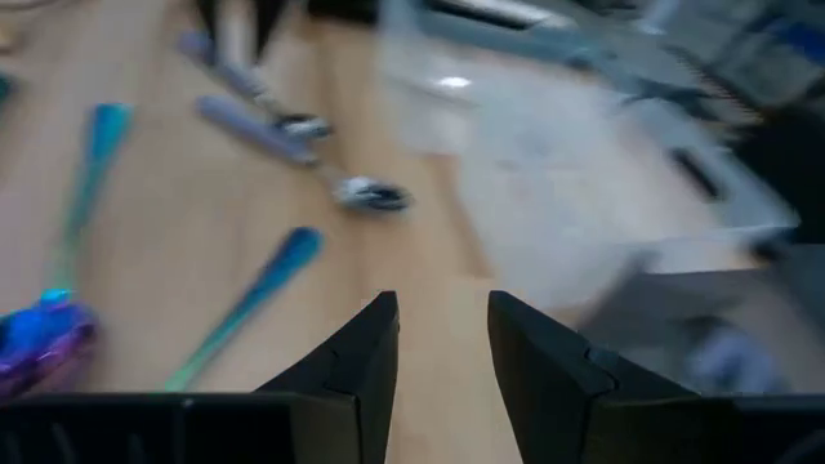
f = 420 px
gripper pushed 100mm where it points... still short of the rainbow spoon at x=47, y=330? No
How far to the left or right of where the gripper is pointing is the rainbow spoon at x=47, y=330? Something like 157mm left.
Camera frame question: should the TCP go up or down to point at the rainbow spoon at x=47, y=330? Move down in the image.
